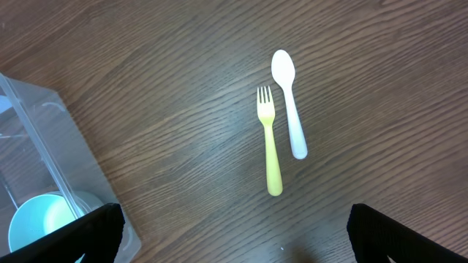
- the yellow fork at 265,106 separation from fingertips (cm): 27.1
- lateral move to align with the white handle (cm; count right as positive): +9.2
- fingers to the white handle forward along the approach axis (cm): 24.1
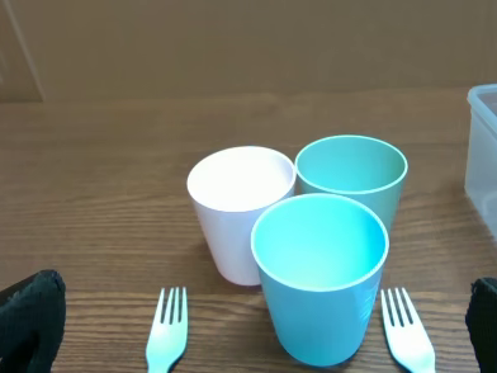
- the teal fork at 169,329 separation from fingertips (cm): 21.0
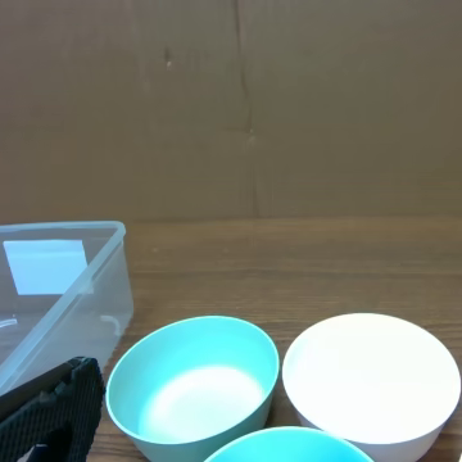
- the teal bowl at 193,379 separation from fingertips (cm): 28.2
